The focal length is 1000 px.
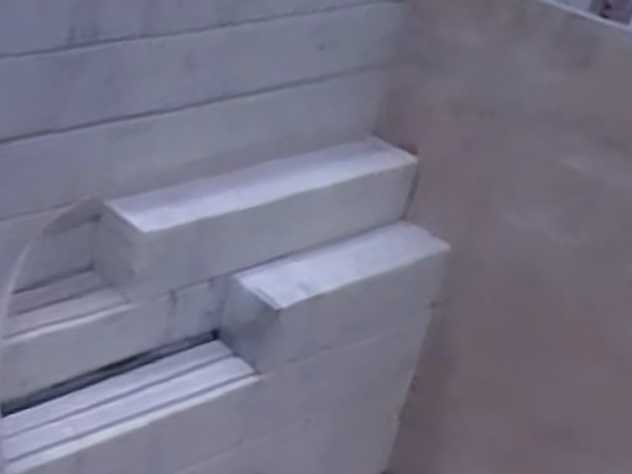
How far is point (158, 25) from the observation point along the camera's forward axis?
128.6 centimetres

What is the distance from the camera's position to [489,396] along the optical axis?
1515 millimetres

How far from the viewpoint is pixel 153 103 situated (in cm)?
133.8

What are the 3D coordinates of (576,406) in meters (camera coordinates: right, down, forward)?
(0.365, 0.237, 1.411)

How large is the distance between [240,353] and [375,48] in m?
0.520

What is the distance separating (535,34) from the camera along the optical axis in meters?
1.438

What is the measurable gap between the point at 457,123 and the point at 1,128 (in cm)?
66.3

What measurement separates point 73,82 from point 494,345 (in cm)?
71.7

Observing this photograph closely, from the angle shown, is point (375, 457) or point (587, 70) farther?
point (375, 457)

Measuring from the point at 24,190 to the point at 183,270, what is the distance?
23.7cm

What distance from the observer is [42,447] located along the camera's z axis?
3.919 ft

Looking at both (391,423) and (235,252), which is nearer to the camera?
(235,252)

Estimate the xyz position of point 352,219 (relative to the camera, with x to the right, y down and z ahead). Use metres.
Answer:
(0.054, -0.027, 1.507)

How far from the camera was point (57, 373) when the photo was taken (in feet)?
4.127

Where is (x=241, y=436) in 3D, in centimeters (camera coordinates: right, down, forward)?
(-10.1, 27.1, 136.2)

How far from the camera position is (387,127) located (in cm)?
159.5

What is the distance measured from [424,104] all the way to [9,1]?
67.1cm

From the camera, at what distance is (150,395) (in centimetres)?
130.1

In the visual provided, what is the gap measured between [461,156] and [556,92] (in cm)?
18.3

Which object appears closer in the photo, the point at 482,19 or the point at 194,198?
the point at 194,198

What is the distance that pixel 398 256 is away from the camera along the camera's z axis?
146.0cm
